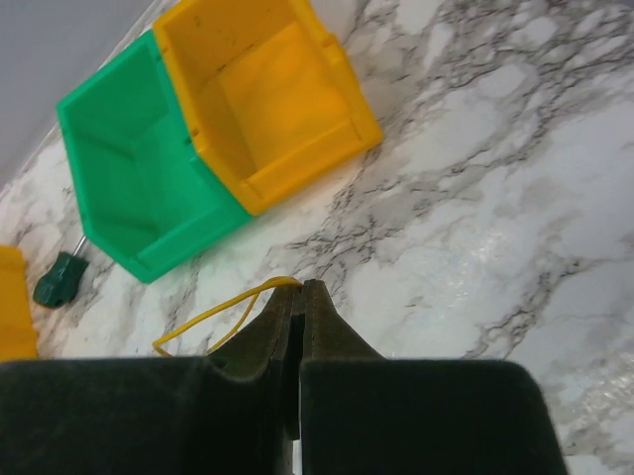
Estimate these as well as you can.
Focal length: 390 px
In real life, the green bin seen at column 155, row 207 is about one hundred eighty-four millimetres long.
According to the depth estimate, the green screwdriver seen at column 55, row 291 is three hundred ninety-two millimetres from the camera.
